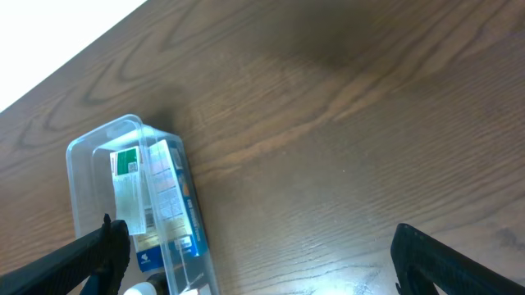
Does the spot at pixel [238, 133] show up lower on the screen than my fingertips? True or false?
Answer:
False
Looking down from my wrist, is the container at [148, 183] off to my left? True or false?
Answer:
True
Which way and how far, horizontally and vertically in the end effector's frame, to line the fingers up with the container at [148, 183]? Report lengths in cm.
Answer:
Left by 15.5 centimetres and down by 12.7 centimetres
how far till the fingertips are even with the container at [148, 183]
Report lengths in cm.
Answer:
23.9 centimetres
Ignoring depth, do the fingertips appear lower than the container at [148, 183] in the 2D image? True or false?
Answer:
True
